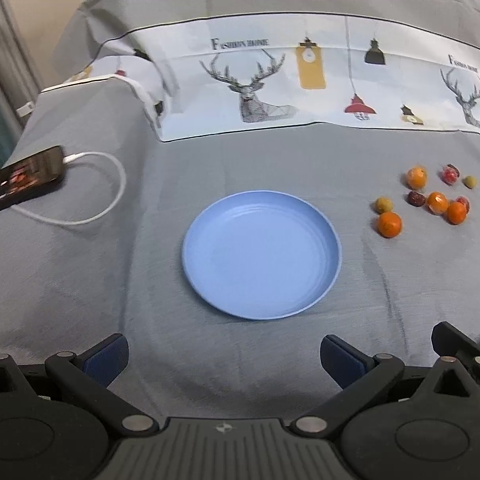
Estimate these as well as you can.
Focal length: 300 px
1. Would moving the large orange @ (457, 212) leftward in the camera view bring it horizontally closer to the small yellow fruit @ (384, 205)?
Yes.
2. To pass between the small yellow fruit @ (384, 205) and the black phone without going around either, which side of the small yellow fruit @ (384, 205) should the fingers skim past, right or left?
Left.
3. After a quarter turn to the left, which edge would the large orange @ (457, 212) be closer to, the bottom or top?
Top.
